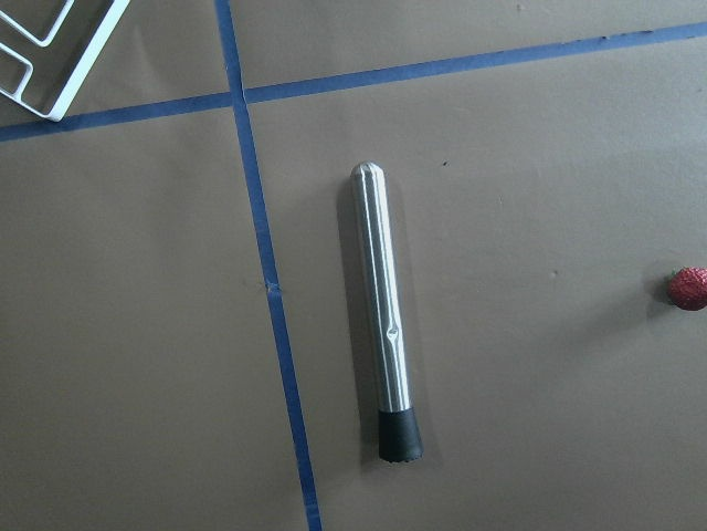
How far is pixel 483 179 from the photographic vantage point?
36.9 cm

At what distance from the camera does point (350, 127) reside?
0.360 m

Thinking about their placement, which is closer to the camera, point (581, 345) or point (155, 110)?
point (155, 110)

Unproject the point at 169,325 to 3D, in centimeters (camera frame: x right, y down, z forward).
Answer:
(-12.9, 4.0, 36.0)

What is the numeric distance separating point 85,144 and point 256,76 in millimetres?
125

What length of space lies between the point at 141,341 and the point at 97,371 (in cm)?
3.7

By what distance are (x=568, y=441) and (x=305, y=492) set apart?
20.0 centimetres

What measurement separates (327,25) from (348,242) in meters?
0.150

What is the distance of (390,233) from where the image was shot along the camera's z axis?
358 mm

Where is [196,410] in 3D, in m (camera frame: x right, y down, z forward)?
(-0.112, 0.101, 0.366)

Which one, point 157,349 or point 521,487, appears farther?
point 521,487

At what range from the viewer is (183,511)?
0.370m

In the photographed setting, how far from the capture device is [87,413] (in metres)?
0.360

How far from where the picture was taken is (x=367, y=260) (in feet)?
1.167

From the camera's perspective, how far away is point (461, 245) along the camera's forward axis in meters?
0.372

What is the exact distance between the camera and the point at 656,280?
1.258 feet

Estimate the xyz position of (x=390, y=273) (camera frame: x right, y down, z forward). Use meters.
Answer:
(0.025, 0.004, 0.355)

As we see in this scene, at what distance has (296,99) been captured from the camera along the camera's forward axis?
1.167ft

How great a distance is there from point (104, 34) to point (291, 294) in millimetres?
214

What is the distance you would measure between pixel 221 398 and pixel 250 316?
6.2 centimetres
